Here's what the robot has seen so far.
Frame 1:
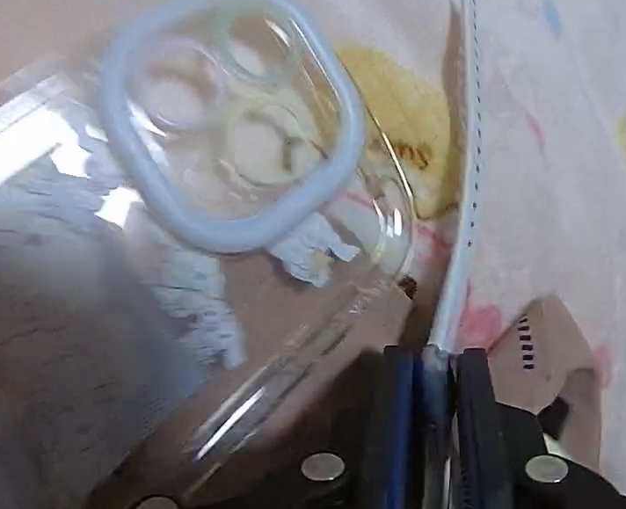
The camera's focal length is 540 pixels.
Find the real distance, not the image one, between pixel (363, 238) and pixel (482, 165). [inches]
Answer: ~2.0 in
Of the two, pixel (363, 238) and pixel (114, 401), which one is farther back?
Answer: pixel (363, 238)
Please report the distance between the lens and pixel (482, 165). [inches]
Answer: ~5.8 in
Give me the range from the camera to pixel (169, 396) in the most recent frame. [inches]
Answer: ~3.7 in
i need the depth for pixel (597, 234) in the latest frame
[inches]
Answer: ~7.4 in
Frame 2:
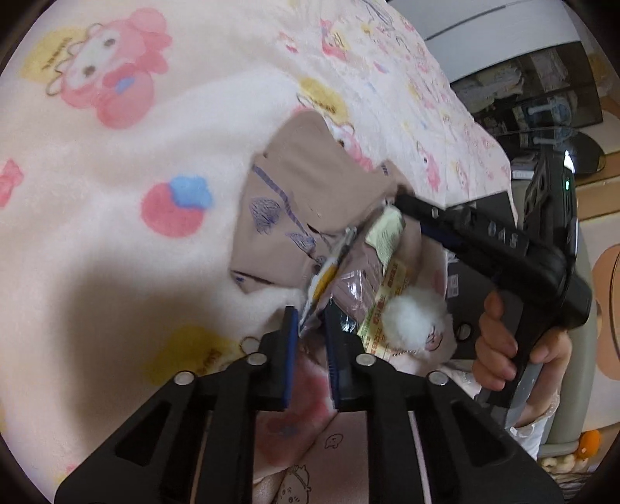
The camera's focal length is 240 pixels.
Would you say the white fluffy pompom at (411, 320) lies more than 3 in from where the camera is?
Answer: yes
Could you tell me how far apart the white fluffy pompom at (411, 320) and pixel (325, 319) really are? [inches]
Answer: ~3.0 in
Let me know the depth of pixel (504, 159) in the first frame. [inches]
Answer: ~6.1 in
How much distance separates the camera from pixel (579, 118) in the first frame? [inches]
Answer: ~7.8 in
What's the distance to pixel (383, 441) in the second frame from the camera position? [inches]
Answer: ~1.7 in
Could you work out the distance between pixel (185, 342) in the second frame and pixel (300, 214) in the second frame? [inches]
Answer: ~3.6 in
